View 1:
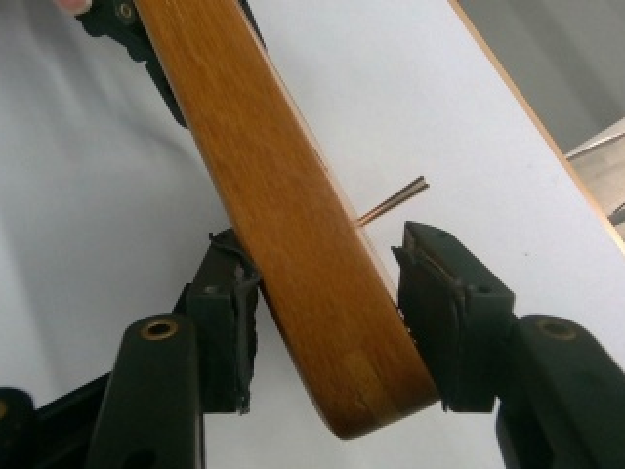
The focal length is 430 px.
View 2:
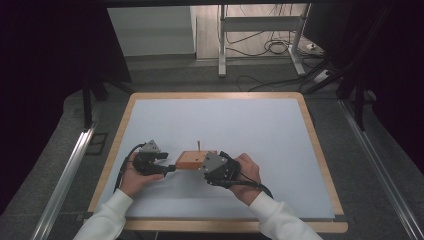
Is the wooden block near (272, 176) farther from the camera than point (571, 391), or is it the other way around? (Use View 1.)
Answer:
wooden block near (272, 176)
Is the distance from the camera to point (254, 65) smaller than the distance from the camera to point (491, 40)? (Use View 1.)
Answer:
yes
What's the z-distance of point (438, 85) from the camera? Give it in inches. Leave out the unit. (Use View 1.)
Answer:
14.9
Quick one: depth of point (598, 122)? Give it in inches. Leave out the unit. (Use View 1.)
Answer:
58.9
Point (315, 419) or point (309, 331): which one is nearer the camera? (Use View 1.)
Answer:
point (309, 331)
